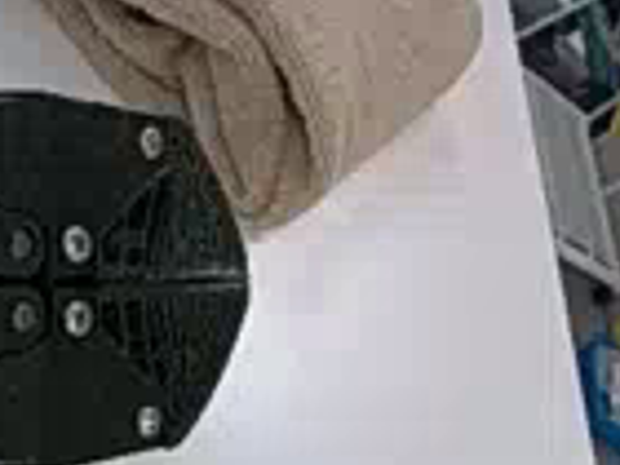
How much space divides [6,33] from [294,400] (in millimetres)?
136

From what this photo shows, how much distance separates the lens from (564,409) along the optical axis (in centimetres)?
42.0

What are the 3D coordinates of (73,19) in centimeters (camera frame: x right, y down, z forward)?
(-7.0, -6.5, 32.8)

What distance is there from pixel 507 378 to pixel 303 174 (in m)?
0.133

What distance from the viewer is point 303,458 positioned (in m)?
0.307

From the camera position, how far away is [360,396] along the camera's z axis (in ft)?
1.110

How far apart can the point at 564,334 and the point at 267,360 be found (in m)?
0.188

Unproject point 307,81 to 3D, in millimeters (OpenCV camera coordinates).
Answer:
(1, -48, 317)

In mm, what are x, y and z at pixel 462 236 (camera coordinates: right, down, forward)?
(68, 2, 430)

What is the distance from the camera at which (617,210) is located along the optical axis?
7.828 feet

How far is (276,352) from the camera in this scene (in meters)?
0.320

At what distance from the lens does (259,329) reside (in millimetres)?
319

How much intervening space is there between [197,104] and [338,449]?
12.0 centimetres

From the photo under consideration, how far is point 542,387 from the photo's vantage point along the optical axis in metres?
0.418

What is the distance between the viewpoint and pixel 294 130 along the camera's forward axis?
0.336 meters

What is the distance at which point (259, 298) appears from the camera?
325 millimetres
